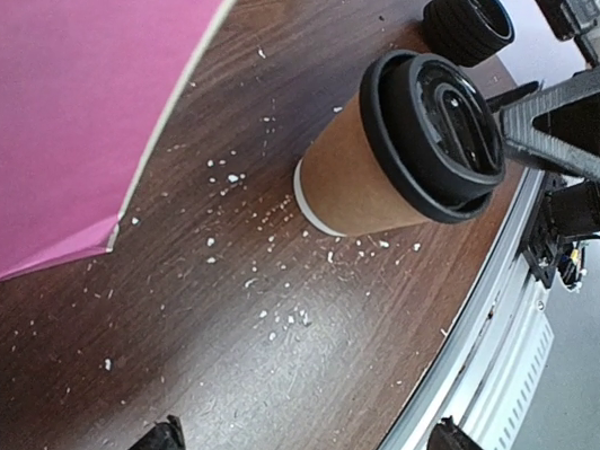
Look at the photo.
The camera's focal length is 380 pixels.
In this photo, of the spot at pixel x=325, y=236 and the spot at pixel x=481, y=96, the more distant one is the spot at pixel x=325, y=236.
In this photo, of the spot at pixel x=36, y=308 and the spot at pixel x=532, y=86, the more distant one is the spot at pixel x=532, y=86.
In this photo, of the spot at pixel x=329, y=84 and the spot at pixel x=334, y=370, the more distant one is the spot at pixel x=329, y=84.
The range from the camera to the spot at pixel x=268, y=241 is 21 cm.
Measured in 3D, the distance from the spot at pixel x=329, y=84 to the spot at pixel x=481, y=96 is 13 cm.
